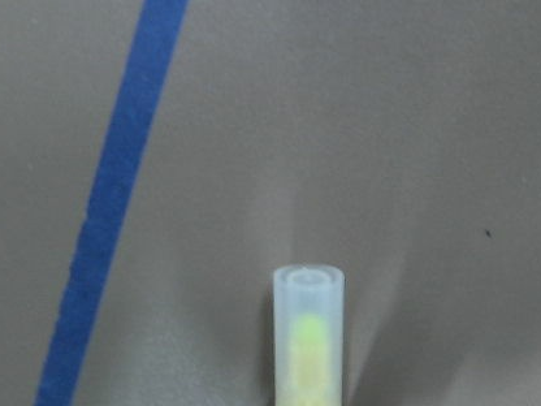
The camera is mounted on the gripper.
Please compute the straight-line distance between pixel <329, 77> and pixel <139, 280>. Answer in centimeters. Roughly is fine.
7 centimetres

what is distance of pixel <522, 400> to the camera
Answer in centimeters. Roughly is fine.
17 centimetres

Measure pixel <83, 191> to pixel <46, 359>, straight line. Answer in centimeters. Roughly is fine.
5 centimetres

How far is pixel <83, 191> from where the picture was taken (centimeters)? Roughly is fine.
15 centimetres

Guess how far pixel <329, 77> is from the lens. Answer in centimeters. Roughly is fine.
15 centimetres

does the camera sit more than 40 centimetres from pixel <46, 359>
Write 1 for yes and 0 for no.
0

Depth to pixel <98, 42>, please. Answer in centimeters. Roughly is fine.
15 centimetres

Looking at this photo, what's the depth of pixel <139, 280> (centimeters)? Roughly is fine.
16 centimetres

